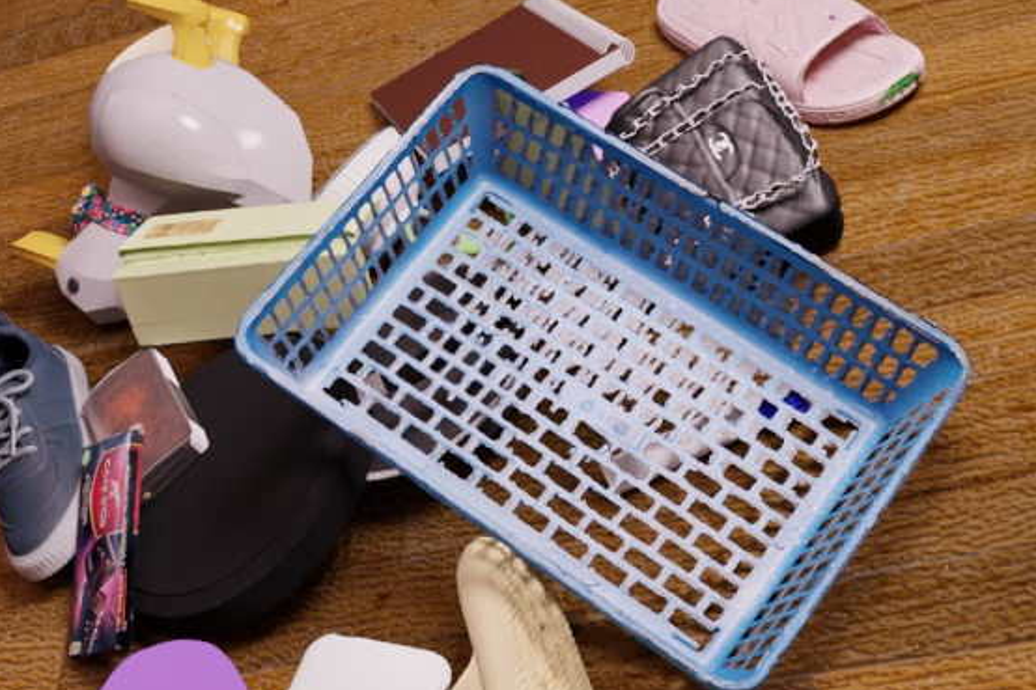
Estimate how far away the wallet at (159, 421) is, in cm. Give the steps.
Endpoints: (103, 376), (187, 466)
True span ≈ 8.8 cm
Apparent span = √((187 − 103)² + (466 − 376)²) = 123 px
Focal length ≈ 1710 px
Depth = focal length × true span ÷ apparent span = 1710 × 8.8 ÷ 123 = 122.3 cm
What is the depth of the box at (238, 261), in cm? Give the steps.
Endpoints: (121, 246), (323, 226)
True span ≈ 14.6 cm
Apparent span = √((323 − 121)² + (246 − 226)²) = 203 px
Depth = focal length × true span ÷ apparent span = 1710 × 14.6 ÷ 203 = 123.0 cm
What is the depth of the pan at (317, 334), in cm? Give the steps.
Endpoints: (260, 293), (432, 455)
True span ≈ 17.0 cm
Apparent span = √((432 − 260)² + (455 − 293)²) = 236 px
Depth = focal length × true span ÷ apparent span = 1710 × 17.0 ÷ 236 = 123.2 cm
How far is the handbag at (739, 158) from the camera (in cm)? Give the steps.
Endpoints: (618, 107), (837, 245)
True span ≈ 17.3 cm
Apparent span = √((837 − 618)² + (245 − 107)²) = 259 px
Depth = focal length × true span ÷ apparent span = 1710 × 17.3 ÷ 259 = 114.2 cm
